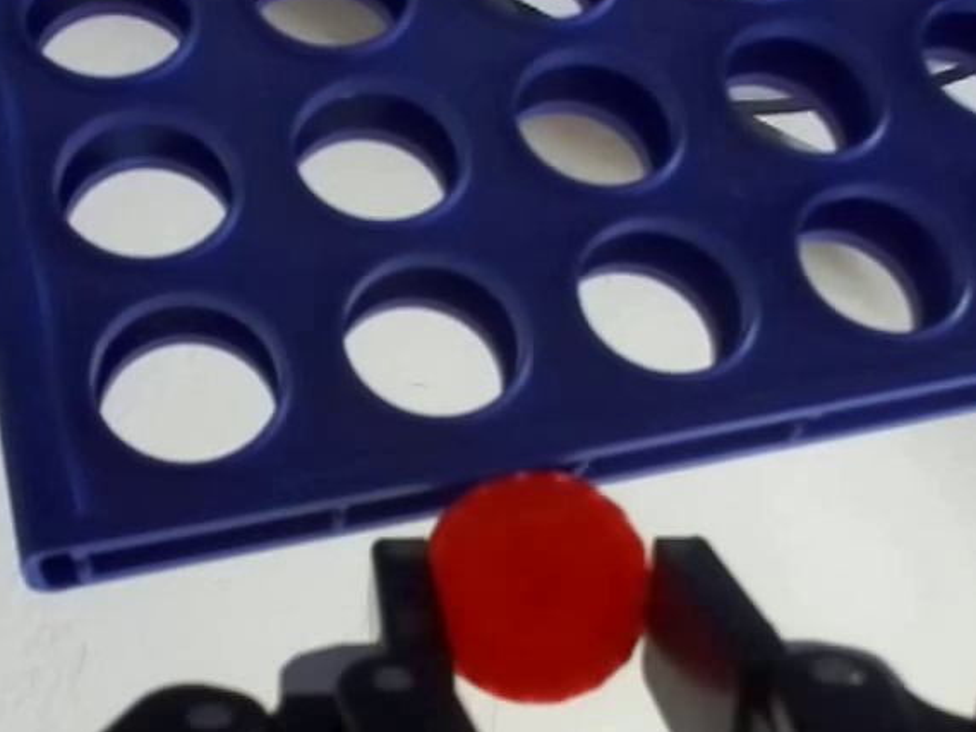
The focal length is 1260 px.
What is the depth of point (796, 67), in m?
0.202
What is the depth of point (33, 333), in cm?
17.0
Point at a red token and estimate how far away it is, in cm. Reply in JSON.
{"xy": [539, 559], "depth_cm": 16.0}
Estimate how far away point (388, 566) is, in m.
0.153
